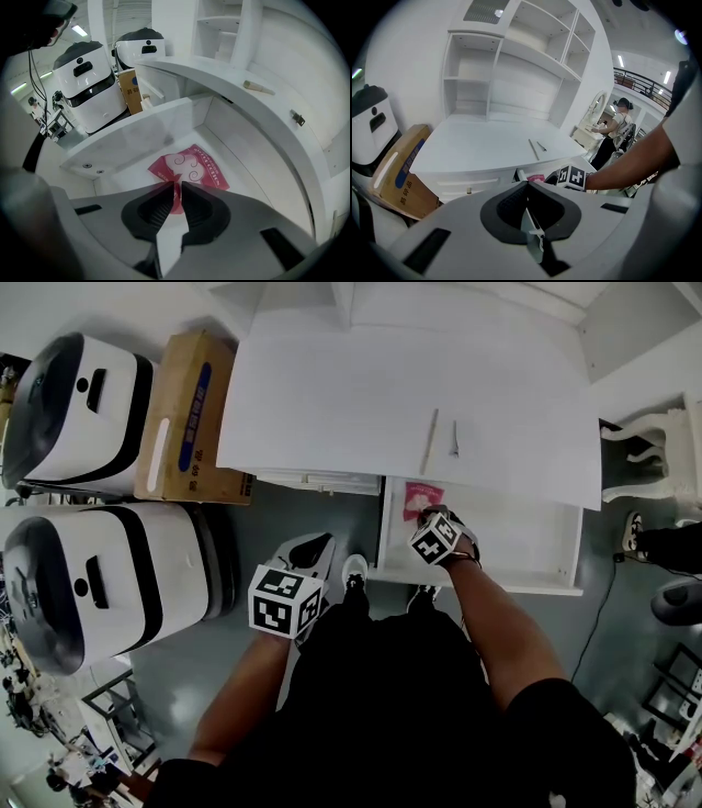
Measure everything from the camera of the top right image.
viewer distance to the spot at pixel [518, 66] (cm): 55
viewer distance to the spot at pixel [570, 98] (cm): 71
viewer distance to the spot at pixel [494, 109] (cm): 69
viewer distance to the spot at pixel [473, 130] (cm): 39
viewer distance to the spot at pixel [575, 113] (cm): 119
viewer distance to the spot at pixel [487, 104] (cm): 45
